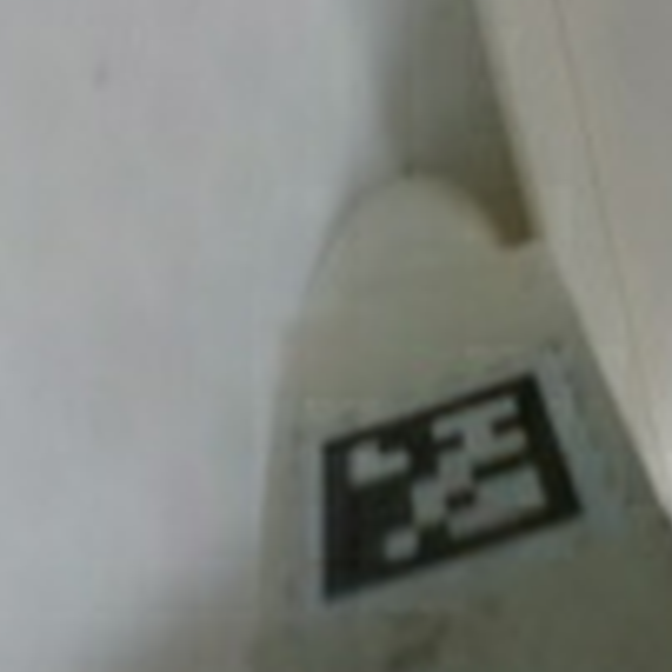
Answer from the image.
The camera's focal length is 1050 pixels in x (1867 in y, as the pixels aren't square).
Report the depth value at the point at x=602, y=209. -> approximately 11.6 centimetres
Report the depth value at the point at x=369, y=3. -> approximately 13.7 centimetres
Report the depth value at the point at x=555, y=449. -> approximately 8.4 centimetres
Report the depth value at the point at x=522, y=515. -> approximately 7.9 centimetres
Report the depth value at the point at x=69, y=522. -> approximately 14.7 centimetres
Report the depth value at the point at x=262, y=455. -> approximately 14.6 centimetres
